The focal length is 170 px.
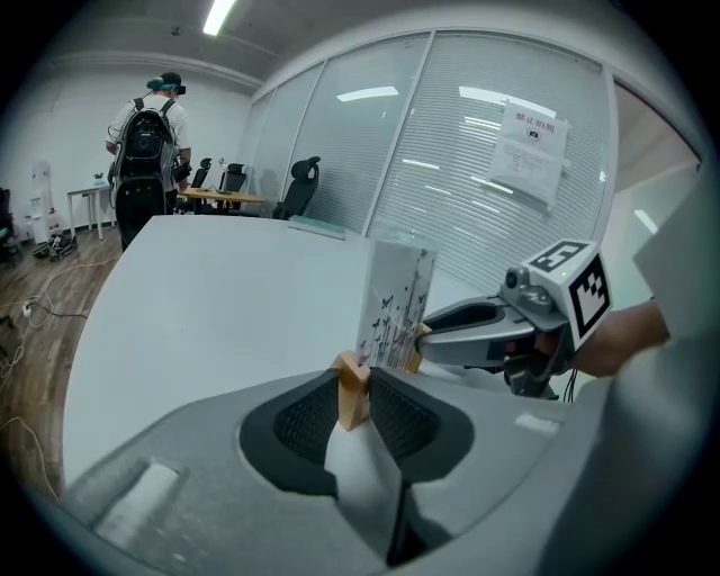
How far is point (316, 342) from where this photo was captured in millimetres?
203

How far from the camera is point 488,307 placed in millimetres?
161

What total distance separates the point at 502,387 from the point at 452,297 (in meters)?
0.324

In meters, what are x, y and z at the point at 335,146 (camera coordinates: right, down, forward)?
(-0.165, -1.047, 1.069)

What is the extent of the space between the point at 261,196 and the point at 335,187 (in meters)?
1.397

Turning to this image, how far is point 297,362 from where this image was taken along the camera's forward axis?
16.9 cm

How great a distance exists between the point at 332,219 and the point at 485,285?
1.056m

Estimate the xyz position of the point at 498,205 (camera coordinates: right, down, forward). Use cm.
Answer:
(64.7, -36.7, 60.3)

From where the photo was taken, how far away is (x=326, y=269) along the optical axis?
0.406m

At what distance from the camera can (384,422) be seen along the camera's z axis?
86 mm

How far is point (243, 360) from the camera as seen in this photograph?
14.9 cm

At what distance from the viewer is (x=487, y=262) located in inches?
26.80

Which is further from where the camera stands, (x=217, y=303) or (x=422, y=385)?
(x=217, y=303)

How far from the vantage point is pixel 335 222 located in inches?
46.62

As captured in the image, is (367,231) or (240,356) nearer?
(240,356)

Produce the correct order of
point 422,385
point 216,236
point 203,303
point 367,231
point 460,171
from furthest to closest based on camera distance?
point 367,231
point 460,171
point 216,236
point 203,303
point 422,385

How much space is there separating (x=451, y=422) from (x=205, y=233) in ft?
2.012
